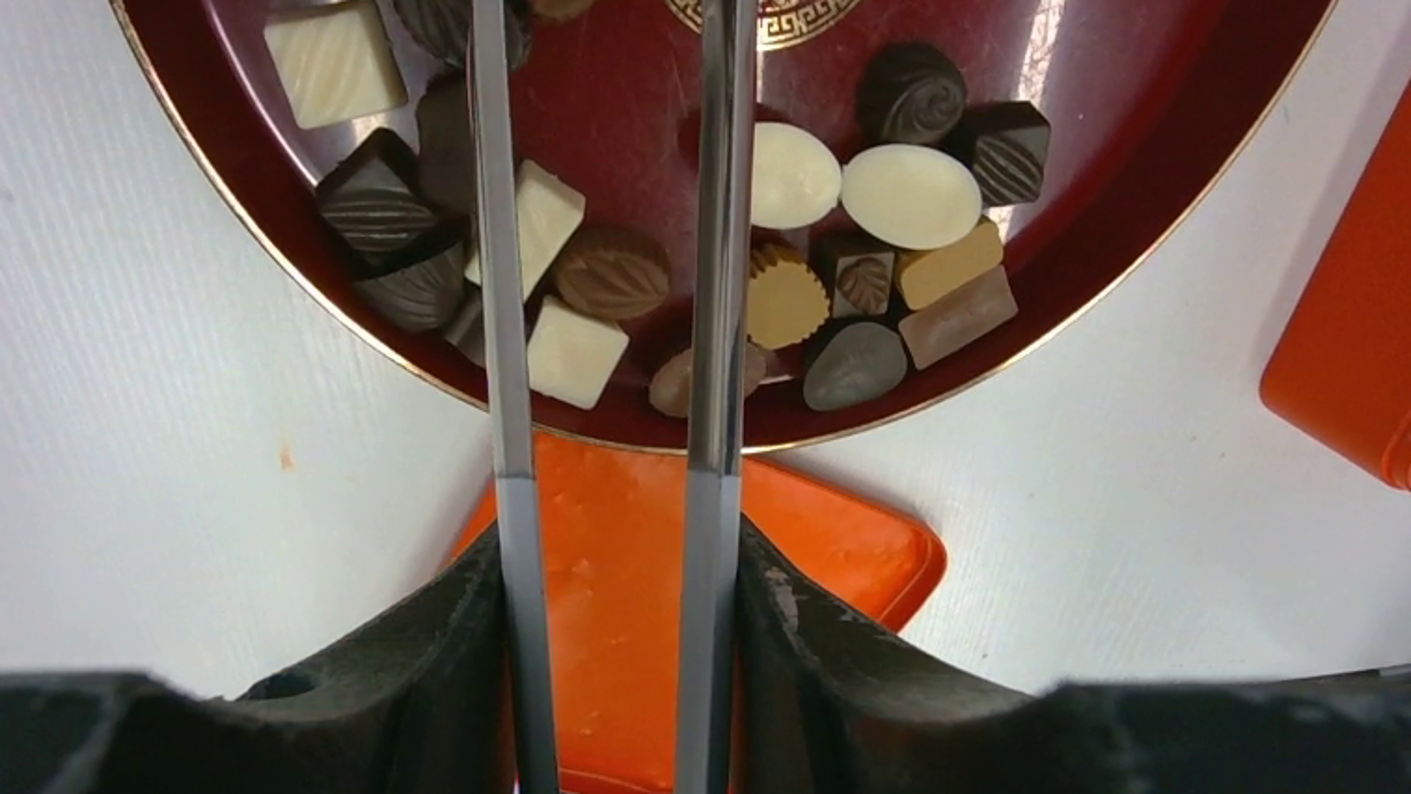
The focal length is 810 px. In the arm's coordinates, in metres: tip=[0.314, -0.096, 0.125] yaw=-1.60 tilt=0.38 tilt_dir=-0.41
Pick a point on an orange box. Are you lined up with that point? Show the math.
Orange box: pixel (1337, 379)
Where the gripper would land: (575, 318)
Offset right in the image ≈ 0.269 m
Offset up in the image ≈ -0.041 m
Image right, in the arm's axes = (cos(yaw), sin(yaw)) = (cos(-1.60), sin(-1.60)) = (-0.029, -1.000)
Image up, in the arm's axes = (-sin(yaw), cos(yaw)) = (1.000, -0.029)
Move = offset right × image right + offset up × image up = 0.269 × (-0.029, -1.000) + (-0.041) × (1.000, -0.029) = (-0.049, -0.268) m
Goal = tip + move = (0.314, -0.096) + (-0.049, -0.268) = (0.265, -0.364) m
Distance to move = √((-0.049)² + (-0.268)²) = 0.272 m
Lined up (within 0.02 m)? 0.272 ≥ 0.02, so no
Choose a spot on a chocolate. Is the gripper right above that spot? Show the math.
Chocolate: pixel (914, 84)
Where the gripper would land: (575, 318)
Offset right in the image ≈ 0.092 m
Offset up in the image ≈ 0.060 m
Image right, in the arm's axes = (cos(yaw), sin(yaw)) = (cos(-1.60), sin(-1.60)) = (-0.029, -1.000)
Image up, in the arm's axes = (-sin(yaw), cos(yaw)) = (1.000, -0.029)
Move = offset right × image right + offset up × image up = 0.092 × (-0.029, -1.000) + 0.060 × (1.000, -0.029) = (0.057, -0.094) m
Goal = tip + move = (0.314, -0.096) + (0.057, -0.094) = (0.371, -0.190) m
Distance to move = √(0.057² + (-0.094)²) = 0.110 m
Lined up (within 0.02 m)? 0.110 ≥ 0.02, so no
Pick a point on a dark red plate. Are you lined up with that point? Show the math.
Dark red plate: pixel (1150, 56)
Where the gripper would land: (575, 318)
Offset right in the image ≈ 0.173 m
Offset up in the image ≈ 0.064 m
Image right, in the arm's axes = (cos(yaw), sin(yaw)) = (cos(-1.60), sin(-1.60)) = (-0.029, -1.000)
Image up, in the arm's axes = (-sin(yaw), cos(yaw)) = (1.000, -0.029)
Move = offset right × image right + offset up × image up = 0.173 × (-0.029, -1.000) + 0.064 × (1.000, -0.029) = (0.059, -0.175) m
Goal = tip + move = (0.314, -0.096) + (0.059, -0.175) = (0.373, -0.271) m
Distance to move = √(0.059² + (-0.175)²) = 0.185 m
Lined up (within 0.02 m)? 0.185 ≥ 0.02, so no
